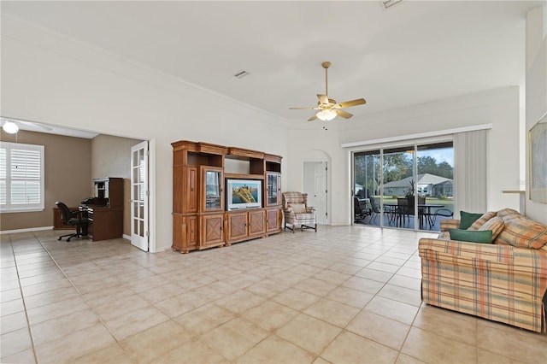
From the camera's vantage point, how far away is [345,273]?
338cm

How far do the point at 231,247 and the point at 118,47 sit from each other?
388 cm

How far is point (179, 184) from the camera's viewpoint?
459cm

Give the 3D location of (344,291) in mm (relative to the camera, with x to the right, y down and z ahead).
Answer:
(810, 1262, 2807)

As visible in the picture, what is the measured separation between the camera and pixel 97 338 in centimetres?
193

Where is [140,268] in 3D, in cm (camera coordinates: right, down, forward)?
(-196, 128, 360)

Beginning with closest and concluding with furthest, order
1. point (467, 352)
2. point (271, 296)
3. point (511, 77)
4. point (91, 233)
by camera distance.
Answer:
point (467, 352) → point (271, 296) → point (511, 77) → point (91, 233)

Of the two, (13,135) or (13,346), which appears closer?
(13,346)

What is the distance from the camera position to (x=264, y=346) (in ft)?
6.07

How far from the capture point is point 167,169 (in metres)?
4.75

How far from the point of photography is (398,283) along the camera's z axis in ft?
10.1

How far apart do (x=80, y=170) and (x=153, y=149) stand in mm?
5011

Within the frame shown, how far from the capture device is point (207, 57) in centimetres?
399

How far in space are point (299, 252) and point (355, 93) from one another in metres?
3.70

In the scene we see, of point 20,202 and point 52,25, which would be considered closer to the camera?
point 52,25

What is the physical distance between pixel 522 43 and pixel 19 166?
1111 cm

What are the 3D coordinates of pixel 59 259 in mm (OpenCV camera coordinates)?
(-3588, 1296, 4094)

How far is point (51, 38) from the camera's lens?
11.0 ft

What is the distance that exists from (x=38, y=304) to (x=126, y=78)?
11.2ft

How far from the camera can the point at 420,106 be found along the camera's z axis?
6270 mm

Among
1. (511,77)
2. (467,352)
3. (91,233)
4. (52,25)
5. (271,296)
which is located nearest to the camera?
(467,352)

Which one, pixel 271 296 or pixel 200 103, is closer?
pixel 271 296

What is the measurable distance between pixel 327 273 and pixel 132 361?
8.04 feet
